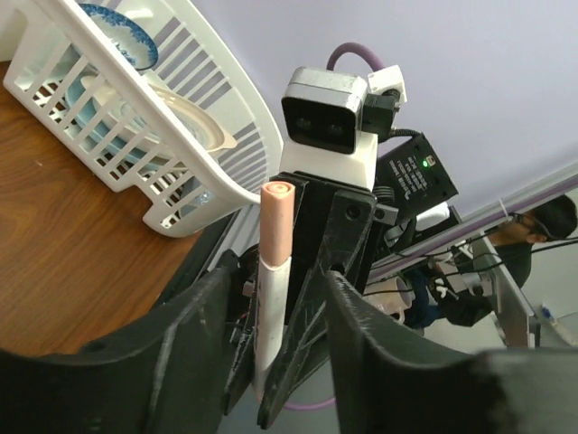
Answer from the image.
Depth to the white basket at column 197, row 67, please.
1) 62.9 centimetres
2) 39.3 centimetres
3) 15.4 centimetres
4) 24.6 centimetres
1
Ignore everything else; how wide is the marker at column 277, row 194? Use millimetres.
12 millimetres
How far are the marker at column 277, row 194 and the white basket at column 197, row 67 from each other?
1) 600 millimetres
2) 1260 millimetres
1
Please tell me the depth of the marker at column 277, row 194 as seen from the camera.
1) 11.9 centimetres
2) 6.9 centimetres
1
